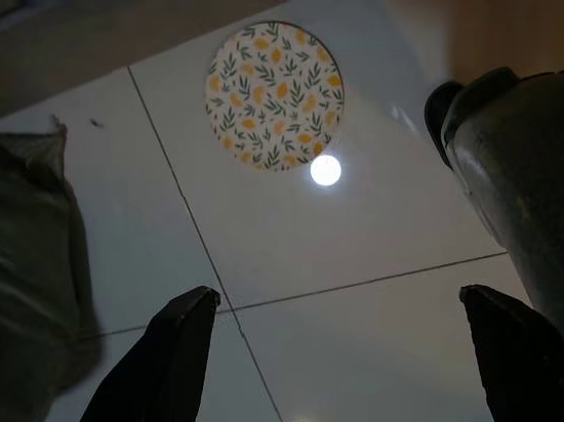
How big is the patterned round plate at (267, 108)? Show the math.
Real span: about 19.6 cm
Edges: (244, 162), (302, 31)
Span in pixels = sqrt((302 - 244)^2 + (162 - 31)^2) = 143 px
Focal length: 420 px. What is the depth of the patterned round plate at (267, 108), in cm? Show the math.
Depth = focal length * real span / span in pixels = 420 * 19.6 / 143 = 57.6 cm
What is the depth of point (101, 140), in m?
0.642
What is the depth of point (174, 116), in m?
0.611
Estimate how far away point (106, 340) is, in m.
0.799
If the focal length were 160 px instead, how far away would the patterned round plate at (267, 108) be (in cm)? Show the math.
Depth = focal length * real span / span in pixels = 160 * 19.6 / 143 = 21.9 cm
